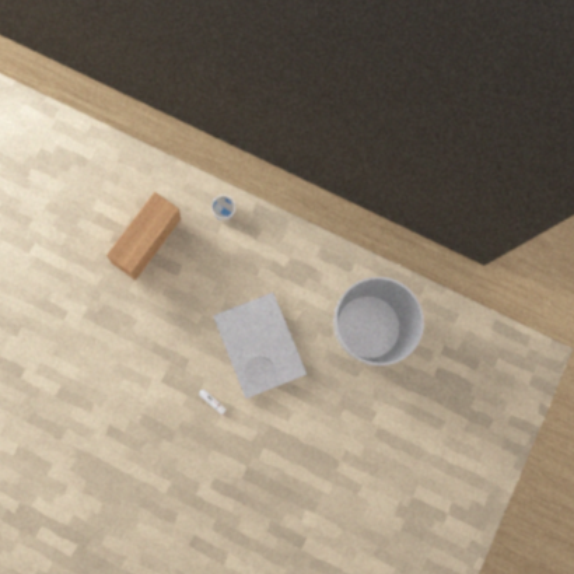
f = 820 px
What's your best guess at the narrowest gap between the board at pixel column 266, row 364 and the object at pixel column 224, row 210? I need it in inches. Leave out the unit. 4.9
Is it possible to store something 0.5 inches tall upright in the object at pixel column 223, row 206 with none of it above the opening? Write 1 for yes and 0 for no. 1
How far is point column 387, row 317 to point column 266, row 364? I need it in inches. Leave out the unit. 7.5
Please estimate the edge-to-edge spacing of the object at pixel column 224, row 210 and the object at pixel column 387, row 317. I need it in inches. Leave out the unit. 7.9
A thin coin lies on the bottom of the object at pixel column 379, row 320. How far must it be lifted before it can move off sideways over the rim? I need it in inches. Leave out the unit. 3.2
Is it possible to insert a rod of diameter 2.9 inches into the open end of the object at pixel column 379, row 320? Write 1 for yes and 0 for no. 1
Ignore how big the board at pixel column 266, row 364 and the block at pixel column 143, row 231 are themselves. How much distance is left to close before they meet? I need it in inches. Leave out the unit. 4.9
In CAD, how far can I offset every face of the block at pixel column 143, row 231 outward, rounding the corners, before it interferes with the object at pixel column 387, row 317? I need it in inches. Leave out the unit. 10.2
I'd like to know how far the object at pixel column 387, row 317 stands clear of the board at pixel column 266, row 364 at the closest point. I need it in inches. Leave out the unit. 2.3
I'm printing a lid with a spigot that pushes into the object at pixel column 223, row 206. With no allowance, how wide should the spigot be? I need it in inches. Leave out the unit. 1.3
